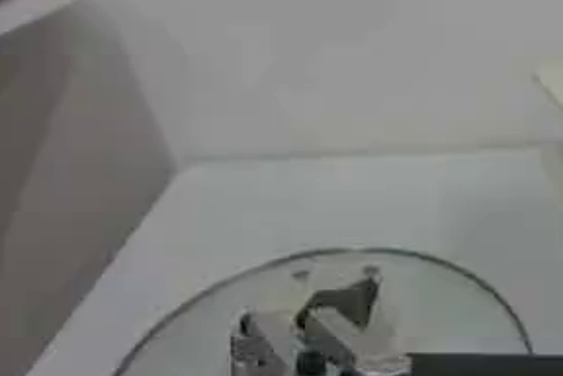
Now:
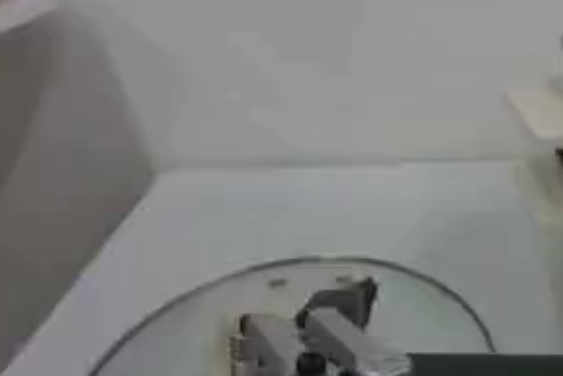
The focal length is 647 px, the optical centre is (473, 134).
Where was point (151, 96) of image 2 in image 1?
[168, 91]
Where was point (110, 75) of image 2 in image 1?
[127, 70]
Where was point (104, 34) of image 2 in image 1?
[120, 29]
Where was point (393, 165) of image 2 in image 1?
[414, 155]
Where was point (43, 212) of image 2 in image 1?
[65, 210]
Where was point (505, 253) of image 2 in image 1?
[531, 241]
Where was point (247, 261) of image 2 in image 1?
[269, 254]
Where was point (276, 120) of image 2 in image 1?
[294, 112]
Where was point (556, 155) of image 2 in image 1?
out of view
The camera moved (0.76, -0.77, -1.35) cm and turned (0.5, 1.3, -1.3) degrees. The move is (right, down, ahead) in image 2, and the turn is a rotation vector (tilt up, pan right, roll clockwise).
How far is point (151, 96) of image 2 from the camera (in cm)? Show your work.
Match in image 1: (168, 91)
Lens distortion: small
Without the rotation = (168, 91) rotated by (-0.5, -1.3, 1.3) degrees = (151, 89)
Shift in y = 89 − 96 = -7 px, too small to triangulate
Depth by eye ≈ 71.3 cm
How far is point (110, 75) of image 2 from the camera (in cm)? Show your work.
Match in image 1: (127, 70)
Lens distortion: small
Without the rotation = (127, 70) rotated by (-0.5, -1.3, 1.3) degrees = (110, 67)
Shift in y = 67 − 75 = -8 px, too small to triangulate
Depth by eye ≈ 70.1 cm
